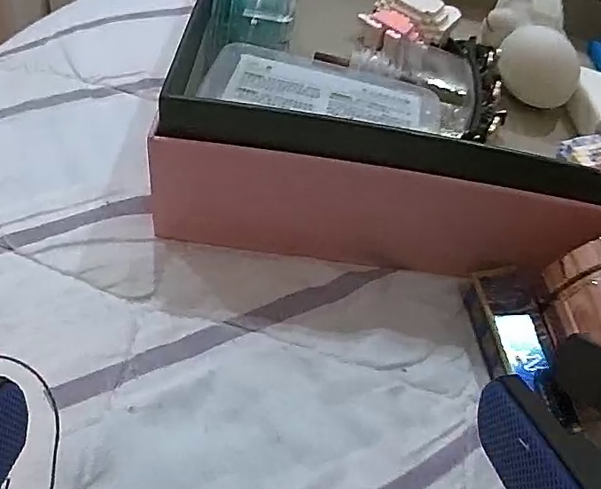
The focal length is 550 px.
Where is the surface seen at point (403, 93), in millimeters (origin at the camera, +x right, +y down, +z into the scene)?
(40, -57, 203)

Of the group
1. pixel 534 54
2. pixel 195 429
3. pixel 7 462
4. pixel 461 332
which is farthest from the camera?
pixel 534 54

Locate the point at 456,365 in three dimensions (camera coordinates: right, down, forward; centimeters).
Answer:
(5.3, 4.0, 17.5)

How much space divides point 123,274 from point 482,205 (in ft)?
0.390

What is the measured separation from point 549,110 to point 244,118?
0.667 ft

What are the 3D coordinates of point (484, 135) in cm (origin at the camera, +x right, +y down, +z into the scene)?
(8.3, -4.8, 23.2)

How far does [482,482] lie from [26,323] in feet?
0.489

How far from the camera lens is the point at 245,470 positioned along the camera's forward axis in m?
0.141

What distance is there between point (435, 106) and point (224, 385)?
0.419ft

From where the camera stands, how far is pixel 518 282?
187 mm

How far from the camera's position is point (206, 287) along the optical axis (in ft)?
0.579

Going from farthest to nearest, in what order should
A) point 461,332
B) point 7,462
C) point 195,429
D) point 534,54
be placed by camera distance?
point 534,54, point 461,332, point 195,429, point 7,462

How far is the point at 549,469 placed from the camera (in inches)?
3.24

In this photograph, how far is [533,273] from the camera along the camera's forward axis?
18.9cm

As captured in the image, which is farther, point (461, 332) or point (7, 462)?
point (461, 332)

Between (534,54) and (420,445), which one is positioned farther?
(534,54)

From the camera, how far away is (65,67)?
235mm

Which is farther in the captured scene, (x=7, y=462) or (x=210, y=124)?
(x=210, y=124)

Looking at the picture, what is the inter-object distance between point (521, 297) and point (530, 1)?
0.172 meters

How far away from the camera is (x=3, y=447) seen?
92 millimetres

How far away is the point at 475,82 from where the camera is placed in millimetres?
253

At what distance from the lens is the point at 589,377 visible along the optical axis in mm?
144
